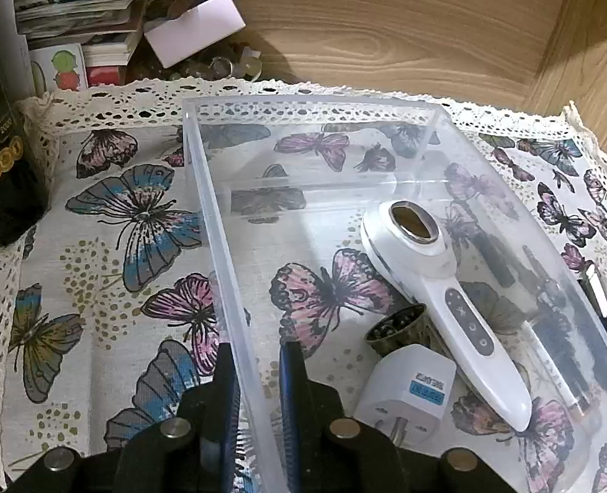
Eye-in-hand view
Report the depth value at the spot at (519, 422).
roughly 0.160m

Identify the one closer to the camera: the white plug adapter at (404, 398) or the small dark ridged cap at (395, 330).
the white plug adapter

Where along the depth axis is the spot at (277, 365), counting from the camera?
roughly 0.175m

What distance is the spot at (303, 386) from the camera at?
roughly 0.094m

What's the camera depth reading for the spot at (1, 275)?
roughly 0.179m

